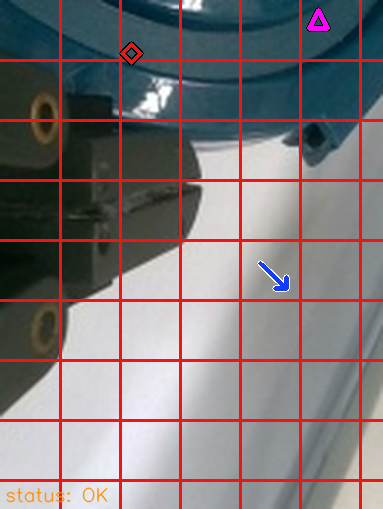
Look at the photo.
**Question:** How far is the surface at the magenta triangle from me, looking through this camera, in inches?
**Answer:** 5.1 in

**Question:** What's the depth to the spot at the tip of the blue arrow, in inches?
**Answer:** 7.9 in

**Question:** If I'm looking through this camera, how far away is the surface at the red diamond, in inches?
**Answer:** 3.7 in

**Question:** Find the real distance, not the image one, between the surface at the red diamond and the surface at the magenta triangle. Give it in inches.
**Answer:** 2.2 in

